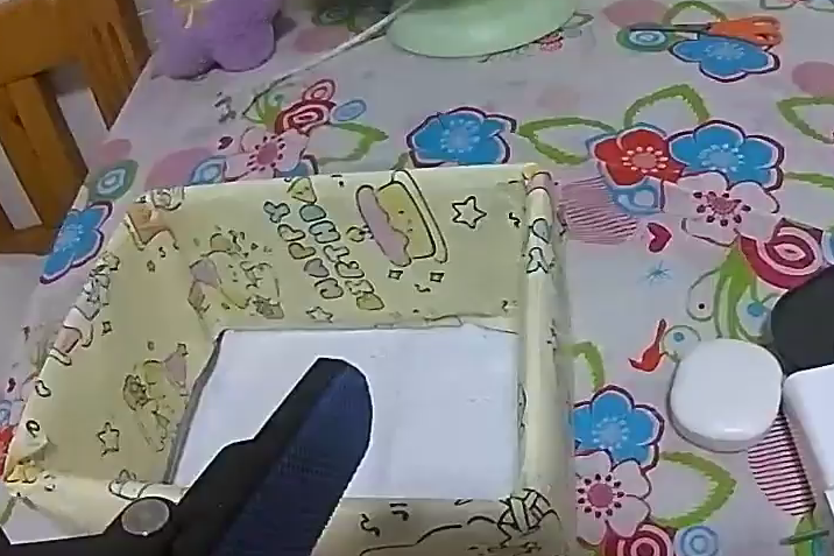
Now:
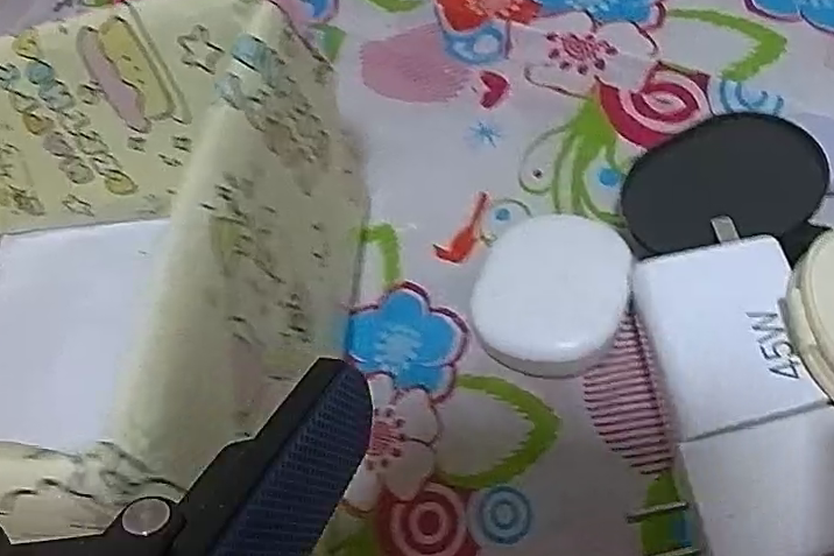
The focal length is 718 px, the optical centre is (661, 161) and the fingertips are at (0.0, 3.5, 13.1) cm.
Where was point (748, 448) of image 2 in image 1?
out of view
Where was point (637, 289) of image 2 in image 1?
[787, 392]
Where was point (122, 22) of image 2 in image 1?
[400, 185]
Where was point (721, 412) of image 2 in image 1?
out of view
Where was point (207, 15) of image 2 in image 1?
[479, 189]
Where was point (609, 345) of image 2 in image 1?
[768, 430]
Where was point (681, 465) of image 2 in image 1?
[824, 506]
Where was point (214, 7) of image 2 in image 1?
[486, 184]
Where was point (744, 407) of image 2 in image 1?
out of view
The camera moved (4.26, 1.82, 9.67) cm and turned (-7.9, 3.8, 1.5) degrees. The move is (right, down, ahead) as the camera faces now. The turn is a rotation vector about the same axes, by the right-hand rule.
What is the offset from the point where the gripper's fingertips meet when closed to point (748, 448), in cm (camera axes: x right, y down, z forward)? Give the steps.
Same point in image 1: out of view, so can't triangulate
Depth: about 16.4 cm
Right of the camera: about 2.1 cm
Down from the camera: about 7.0 cm
From the fingertips = (right, down, depth) - fingertips = (2.1, 7.0, 16.4) - (0.0, 3.5, 13.1) = (2.1, 3.5, 3.3) cm
Between the fingers? no
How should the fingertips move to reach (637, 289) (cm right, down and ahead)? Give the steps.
Same point in image 1: (787, 392)
Lens distortion: too large to triangulate
Depth: about 20.3 cm
Right of the camera = (x - centre x) * depth / focal length = (637 - 661) * 20.3 / 718 = -0.7 cm
Down from the camera = (y - centre y) * depth / focal length = (289 - 161) * 20.3 / 718 = 3.6 cm
From the fingertips = (right, down, depth) - fingertips = (-0.7, 3.6, 20.3) - (0.0, 3.5, 13.1) = (-0.7, 0.1, 7.2) cm
Between the fingers? no
